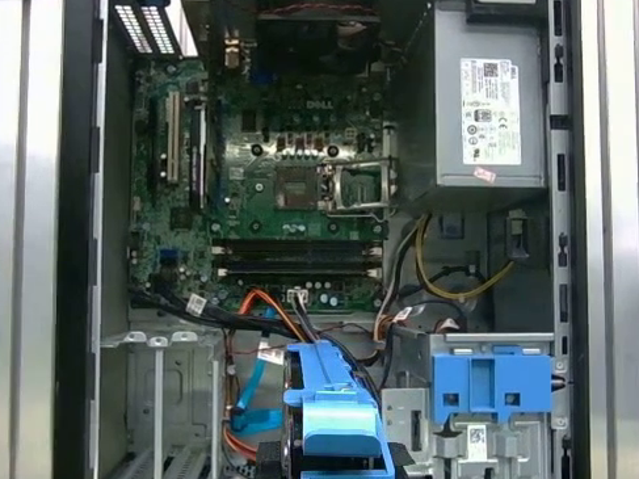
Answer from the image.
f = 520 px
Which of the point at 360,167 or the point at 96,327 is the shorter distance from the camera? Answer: point at 96,327
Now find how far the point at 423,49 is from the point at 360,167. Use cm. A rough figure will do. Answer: 13
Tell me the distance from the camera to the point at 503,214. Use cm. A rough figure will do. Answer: 50
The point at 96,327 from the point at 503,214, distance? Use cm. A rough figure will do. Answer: 37
